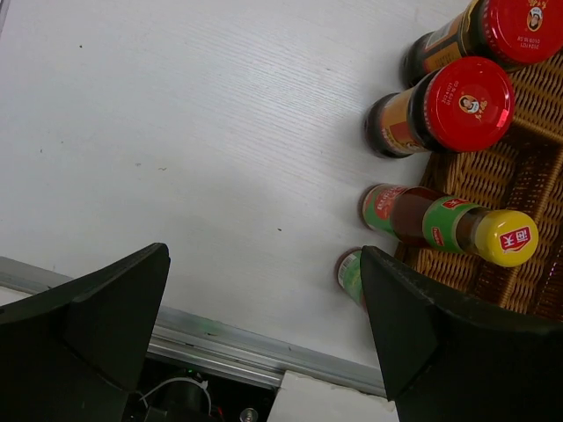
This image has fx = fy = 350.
how far is the yellow-capped bottle at (425, 217) in front of gripper along the direction its pointing
Measure in inches.
3.1 inches.
How far away from the fingertips is the brown wicker divided tray at (516, 175), in inches?
14.6 inches in a straight line.
How far is the yellow-capped bottle at (425, 217) displaced sideways from the gripper fingers, in inches?
4.6 inches right.
